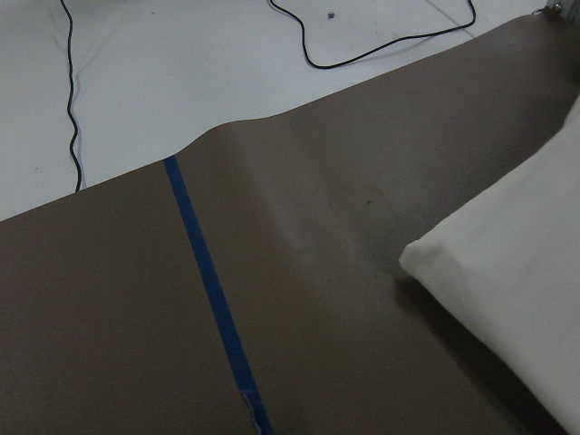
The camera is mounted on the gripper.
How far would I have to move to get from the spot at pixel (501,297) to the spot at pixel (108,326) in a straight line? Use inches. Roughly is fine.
Approximately 9 inches.
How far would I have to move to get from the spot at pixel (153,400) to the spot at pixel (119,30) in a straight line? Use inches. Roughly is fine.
Approximately 24 inches.
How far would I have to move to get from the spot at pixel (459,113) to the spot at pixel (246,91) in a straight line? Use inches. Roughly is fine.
Approximately 12 inches.
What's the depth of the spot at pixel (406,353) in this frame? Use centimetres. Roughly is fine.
24 centimetres, roughly.
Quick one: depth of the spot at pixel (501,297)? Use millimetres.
Its depth is about 236 millimetres.
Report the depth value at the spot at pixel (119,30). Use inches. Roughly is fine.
It's about 26 inches away.
